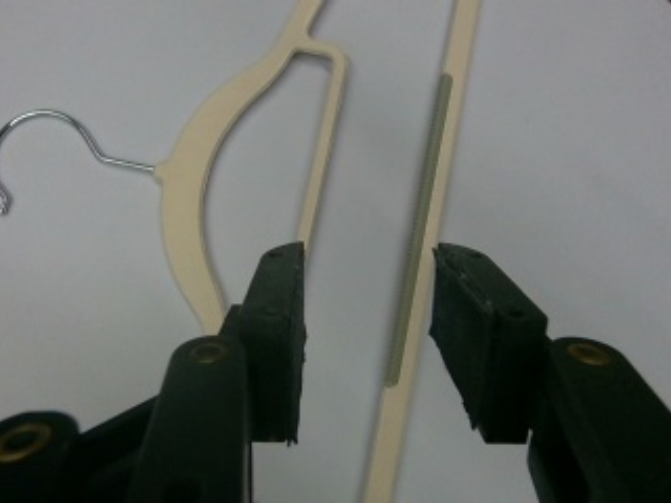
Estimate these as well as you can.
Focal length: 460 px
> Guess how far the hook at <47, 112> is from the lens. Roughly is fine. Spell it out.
Twenty-one centimetres.
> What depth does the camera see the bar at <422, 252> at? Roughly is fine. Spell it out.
Twenty-two centimetres.
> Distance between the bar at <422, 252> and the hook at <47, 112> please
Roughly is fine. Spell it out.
Nineteen centimetres.
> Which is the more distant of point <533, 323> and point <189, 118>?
Point <189, 118>.
